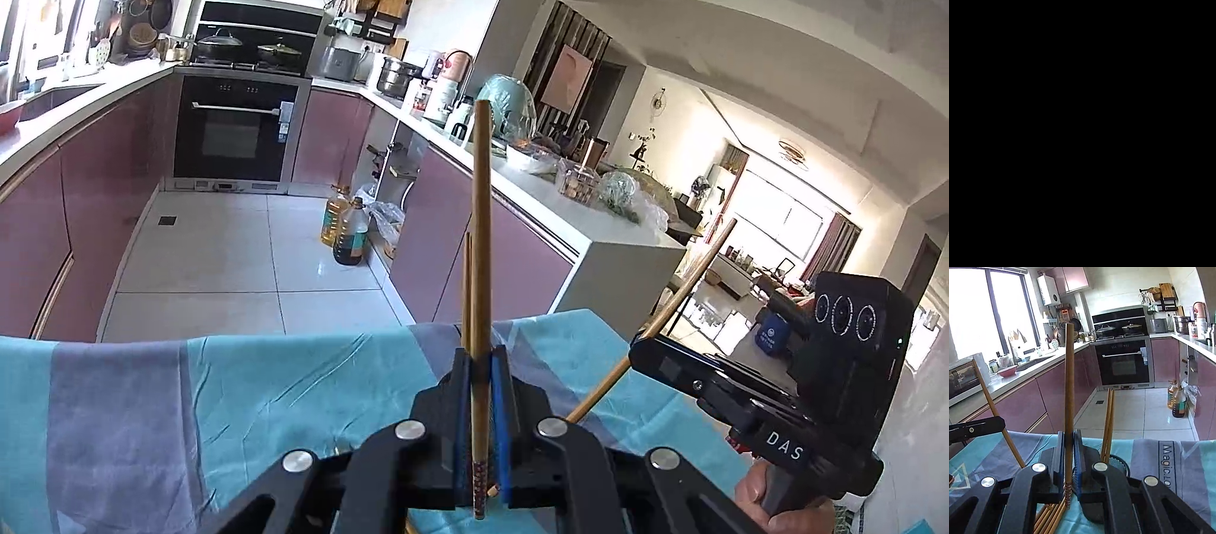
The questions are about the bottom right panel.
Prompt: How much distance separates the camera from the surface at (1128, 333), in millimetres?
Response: Roughly 2181 millimetres

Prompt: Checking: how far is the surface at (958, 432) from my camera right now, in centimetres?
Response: Roughly 11.5 centimetres

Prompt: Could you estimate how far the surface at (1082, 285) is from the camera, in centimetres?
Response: Roughly 214.8 centimetres

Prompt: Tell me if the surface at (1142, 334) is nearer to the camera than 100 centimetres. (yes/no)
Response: No

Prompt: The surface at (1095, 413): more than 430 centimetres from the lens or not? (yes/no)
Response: No

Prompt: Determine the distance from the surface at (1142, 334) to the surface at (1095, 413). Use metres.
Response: Roughly 1.308 metres

